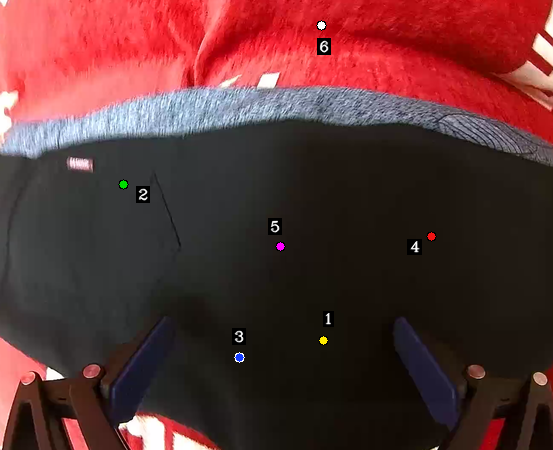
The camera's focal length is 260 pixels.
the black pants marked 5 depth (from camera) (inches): 5
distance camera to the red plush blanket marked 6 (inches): 7
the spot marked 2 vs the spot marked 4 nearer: spot marked 4
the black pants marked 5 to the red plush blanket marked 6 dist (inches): 8
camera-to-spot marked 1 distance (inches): 5
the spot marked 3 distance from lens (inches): 5
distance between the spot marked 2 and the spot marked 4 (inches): 7
